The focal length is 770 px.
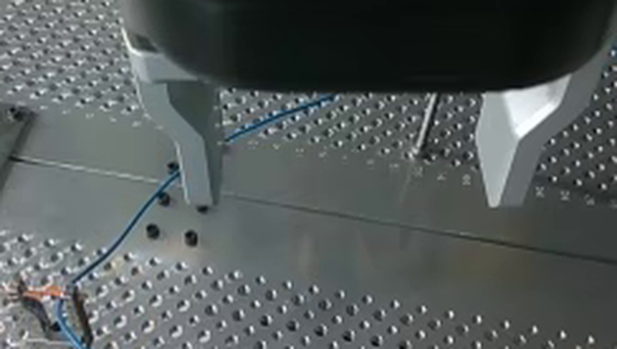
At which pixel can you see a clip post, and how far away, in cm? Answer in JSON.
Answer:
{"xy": [54, 299], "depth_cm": 39.7}

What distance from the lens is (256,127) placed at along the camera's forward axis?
649 millimetres

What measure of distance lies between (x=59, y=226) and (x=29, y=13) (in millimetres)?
239

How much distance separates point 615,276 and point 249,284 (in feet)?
0.911

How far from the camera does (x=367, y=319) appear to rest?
0.555m

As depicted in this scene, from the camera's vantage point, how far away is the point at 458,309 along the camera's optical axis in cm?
56.6

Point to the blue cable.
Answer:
(127, 233)

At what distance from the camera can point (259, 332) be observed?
544 millimetres

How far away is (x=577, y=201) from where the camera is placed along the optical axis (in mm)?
630

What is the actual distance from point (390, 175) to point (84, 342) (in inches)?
11.88

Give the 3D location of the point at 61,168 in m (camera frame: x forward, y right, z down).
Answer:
(0.613, -0.197, -0.005)

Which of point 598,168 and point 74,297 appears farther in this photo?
point 598,168

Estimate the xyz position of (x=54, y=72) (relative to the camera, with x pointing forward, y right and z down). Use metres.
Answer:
(0.671, -0.223, -0.090)

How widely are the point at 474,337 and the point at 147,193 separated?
0.885 feet

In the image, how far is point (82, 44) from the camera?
692 mm

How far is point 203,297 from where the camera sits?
0.557 meters

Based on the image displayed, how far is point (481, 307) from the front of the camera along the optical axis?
0.568 meters

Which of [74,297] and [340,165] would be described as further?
[340,165]
